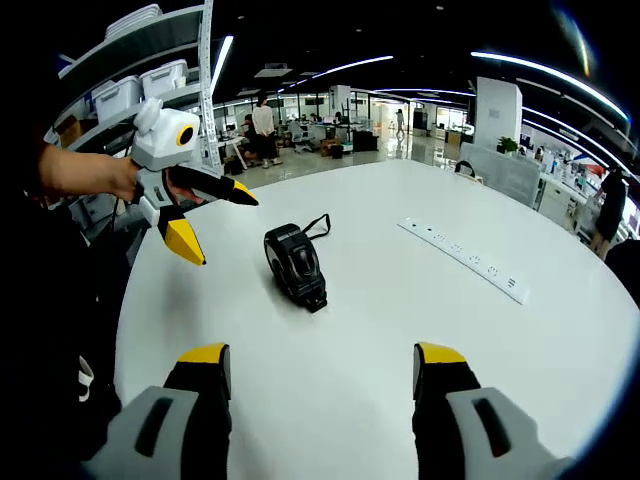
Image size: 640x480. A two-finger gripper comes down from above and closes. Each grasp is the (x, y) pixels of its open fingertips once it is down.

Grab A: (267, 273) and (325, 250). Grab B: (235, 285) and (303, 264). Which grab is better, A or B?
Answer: A

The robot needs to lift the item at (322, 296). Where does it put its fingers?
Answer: [[263, 274], [323, 245]]

